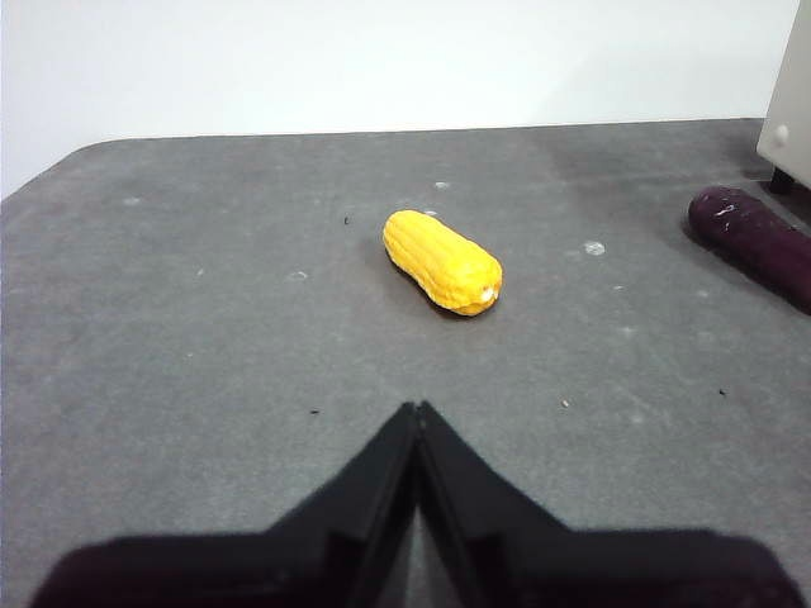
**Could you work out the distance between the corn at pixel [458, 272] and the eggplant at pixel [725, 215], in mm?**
About 218 millimetres apart.

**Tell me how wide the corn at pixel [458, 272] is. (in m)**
I'd estimate 0.045 metres.

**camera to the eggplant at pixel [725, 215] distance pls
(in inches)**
Somewhere near 16.7 inches.

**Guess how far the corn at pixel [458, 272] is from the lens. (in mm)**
The depth is 355 millimetres.

